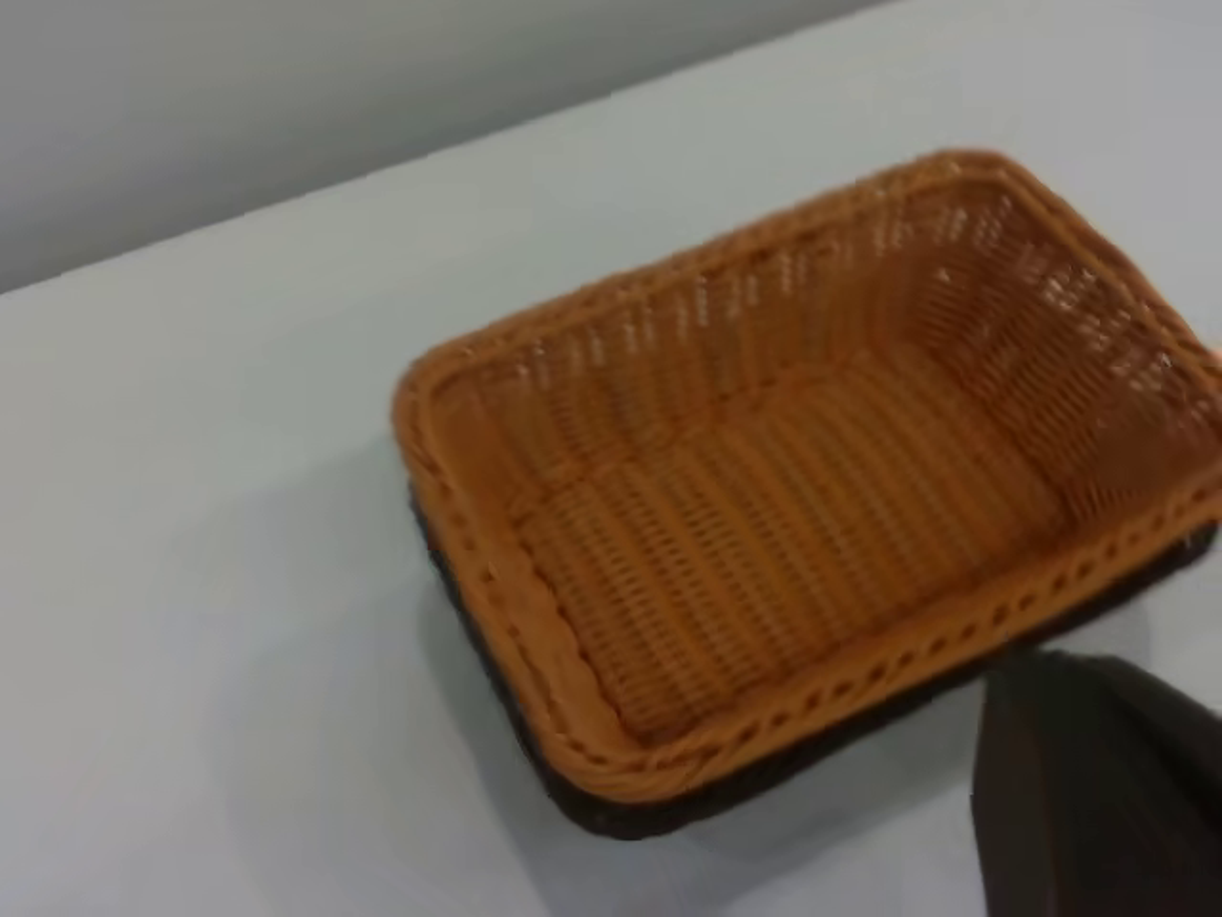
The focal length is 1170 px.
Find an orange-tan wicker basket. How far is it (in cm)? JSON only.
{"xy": [745, 488], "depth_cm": 53.7}
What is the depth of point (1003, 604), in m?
0.423
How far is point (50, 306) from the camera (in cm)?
70.7
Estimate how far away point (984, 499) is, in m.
0.536
